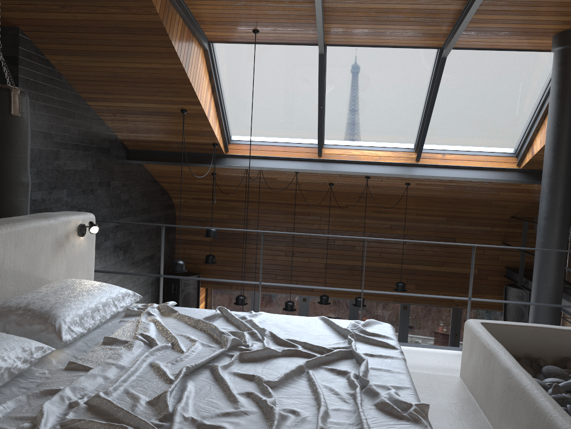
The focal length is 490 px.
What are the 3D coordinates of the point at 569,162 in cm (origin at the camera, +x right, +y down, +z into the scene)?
(275, -49, 480)

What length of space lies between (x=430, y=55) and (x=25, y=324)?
16.1 feet

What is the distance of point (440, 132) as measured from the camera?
254 inches

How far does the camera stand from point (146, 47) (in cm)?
460

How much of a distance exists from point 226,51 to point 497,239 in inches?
227

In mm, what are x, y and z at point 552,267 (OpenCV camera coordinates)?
(2636, 536, 4886)

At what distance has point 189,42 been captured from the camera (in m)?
5.01

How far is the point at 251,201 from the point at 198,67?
3668 mm

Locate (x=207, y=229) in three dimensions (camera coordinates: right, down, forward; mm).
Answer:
(-1046, 218, 6602)

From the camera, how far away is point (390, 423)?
1638mm

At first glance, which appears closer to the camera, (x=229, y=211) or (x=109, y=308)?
(x=109, y=308)

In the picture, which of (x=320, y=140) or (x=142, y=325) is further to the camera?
(x=320, y=140)

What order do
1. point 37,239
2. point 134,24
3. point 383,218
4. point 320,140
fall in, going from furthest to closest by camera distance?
point 383,218, point 320,140, point 134,24, point 37,239

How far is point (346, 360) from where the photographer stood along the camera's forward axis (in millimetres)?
2179

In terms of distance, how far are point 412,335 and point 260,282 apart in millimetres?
5840

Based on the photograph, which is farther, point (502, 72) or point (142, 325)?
point (502, 72)

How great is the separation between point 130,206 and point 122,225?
0.35 m

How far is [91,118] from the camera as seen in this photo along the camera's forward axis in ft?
19.3

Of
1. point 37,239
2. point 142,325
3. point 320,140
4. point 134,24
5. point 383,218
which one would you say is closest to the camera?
point 142,325

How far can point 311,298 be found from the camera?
9582mm

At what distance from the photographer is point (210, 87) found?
591 centimetres

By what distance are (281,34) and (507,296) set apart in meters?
5.91

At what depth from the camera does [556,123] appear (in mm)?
4822
